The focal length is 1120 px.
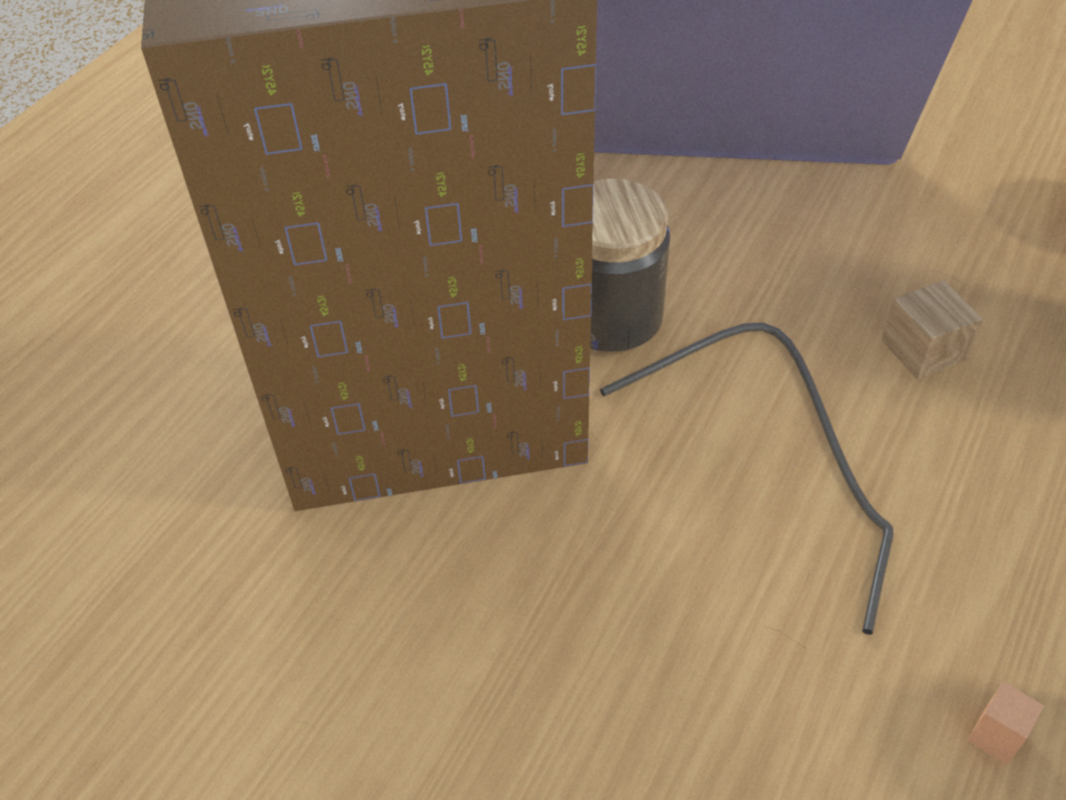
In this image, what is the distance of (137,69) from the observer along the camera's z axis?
38.10 inches

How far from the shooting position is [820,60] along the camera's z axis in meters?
0.751

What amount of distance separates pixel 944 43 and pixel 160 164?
58.2cm

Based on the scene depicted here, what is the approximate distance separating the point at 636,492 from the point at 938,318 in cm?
22.1

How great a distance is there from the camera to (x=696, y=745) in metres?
0.568

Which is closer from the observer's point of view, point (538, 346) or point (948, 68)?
point (538, 346)

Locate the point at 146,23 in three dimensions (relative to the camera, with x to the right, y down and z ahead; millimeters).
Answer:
(-151, -146, 437)

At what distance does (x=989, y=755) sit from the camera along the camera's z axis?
561mm

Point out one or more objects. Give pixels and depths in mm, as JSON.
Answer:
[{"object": "laptop", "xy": [768, 76], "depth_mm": 772}]

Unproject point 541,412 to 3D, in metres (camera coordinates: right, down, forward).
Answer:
(0.005, 0.007, 0.638)

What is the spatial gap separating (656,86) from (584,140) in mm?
320

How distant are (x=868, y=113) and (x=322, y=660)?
53.1 cm

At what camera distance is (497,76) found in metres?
0.465

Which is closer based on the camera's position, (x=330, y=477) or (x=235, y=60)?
(x=235, y=60)

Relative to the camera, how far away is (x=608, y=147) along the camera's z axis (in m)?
0.869

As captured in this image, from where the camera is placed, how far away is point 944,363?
71.9cm

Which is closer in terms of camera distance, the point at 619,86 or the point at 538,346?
the point at 538,346

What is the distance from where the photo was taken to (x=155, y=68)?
1.426 ft
